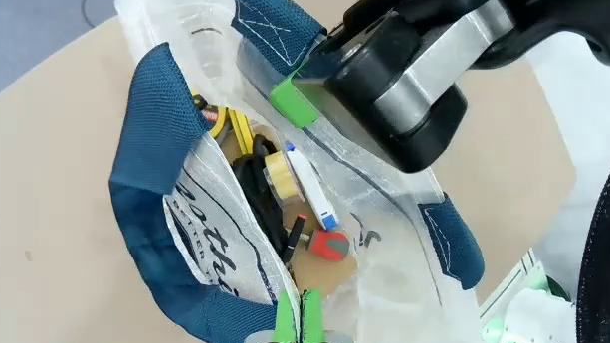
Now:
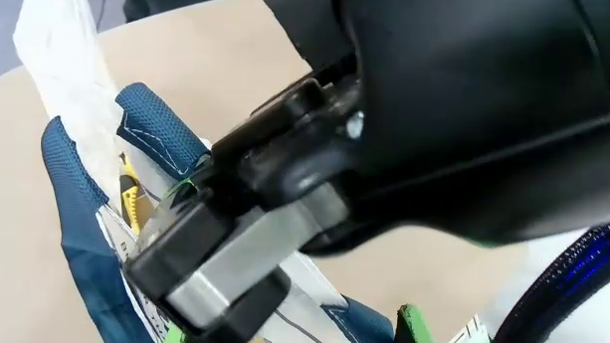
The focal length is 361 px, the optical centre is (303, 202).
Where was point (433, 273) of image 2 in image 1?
[485, 206]
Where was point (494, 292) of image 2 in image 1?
[547, 224]
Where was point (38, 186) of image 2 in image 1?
[88, 160]
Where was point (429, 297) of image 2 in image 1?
[483, 230]
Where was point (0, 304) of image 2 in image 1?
[61, 279]
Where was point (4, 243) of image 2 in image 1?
[60, 219]
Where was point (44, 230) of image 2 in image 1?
[98, 200]
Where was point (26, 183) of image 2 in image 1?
[76, 159]
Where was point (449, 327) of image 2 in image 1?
[506, 260]
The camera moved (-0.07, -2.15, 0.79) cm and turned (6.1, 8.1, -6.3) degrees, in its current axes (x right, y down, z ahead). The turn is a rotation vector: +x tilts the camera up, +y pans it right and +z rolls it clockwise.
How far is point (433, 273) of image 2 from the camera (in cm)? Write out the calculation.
Same point in image 1: (485, 206)
Lens distortion: too large to triangulate
Depth ≈ 51.0 cm
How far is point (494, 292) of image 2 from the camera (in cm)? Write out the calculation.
Same point in image 1: (547, 224)
Lens distortion: too large to triangulate
Depth ≈ 57.6 cm
